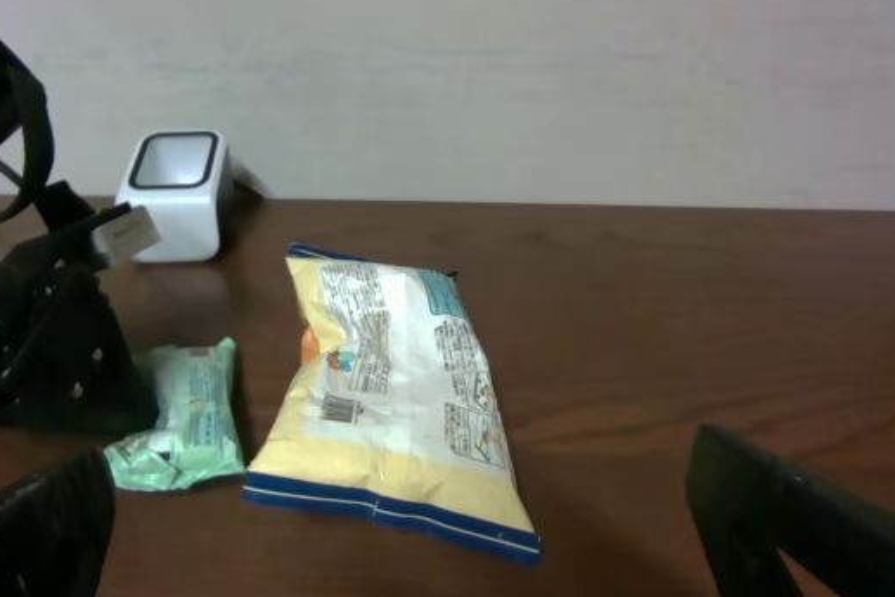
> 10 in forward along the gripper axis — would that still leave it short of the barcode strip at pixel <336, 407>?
Nope
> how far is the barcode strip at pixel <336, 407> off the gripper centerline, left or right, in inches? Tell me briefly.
1.0 in left, more or less.
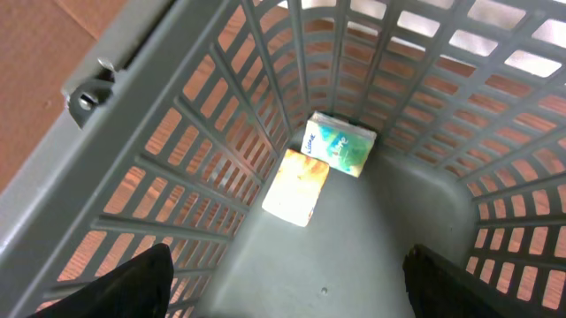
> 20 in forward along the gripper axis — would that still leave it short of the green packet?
Nope
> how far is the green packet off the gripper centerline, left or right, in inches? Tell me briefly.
2.2 in right, more or less.
